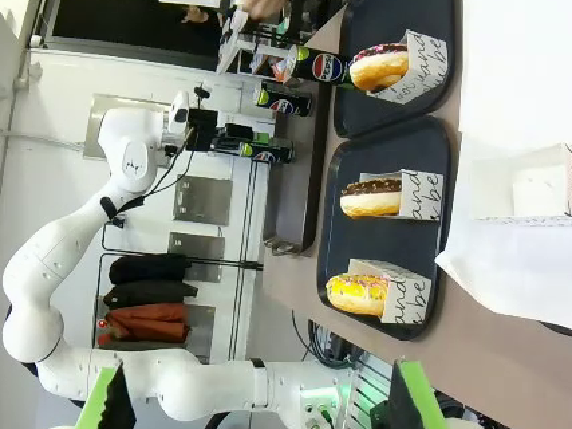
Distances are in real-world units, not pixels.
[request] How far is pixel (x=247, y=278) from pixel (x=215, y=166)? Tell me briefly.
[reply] The distance of pixel (x=247, y=278) from pixel (x=215, y=166) is about 1.08 m.
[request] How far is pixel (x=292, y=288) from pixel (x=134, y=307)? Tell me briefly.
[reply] The distance of pixel (x=292, y=288) from pixel (x=134, y=307) is about 3.34 m.
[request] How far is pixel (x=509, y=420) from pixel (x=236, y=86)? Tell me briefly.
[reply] The distance of pixel (x=509, y=420) from pixel (x=236, y=86) is about 4.11 m.
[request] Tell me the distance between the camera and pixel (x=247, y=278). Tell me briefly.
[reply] Pixel (x=247, y=278) lies at roughly 4.51 m from the camera.
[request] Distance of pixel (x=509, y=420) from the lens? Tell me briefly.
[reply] Pixel (x=509, y=420) appears at a camera distance of 0.37 m.
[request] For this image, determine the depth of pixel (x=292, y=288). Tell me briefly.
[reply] Pixel (x=292, y=288) appears at a camera distance of 0.94 m.
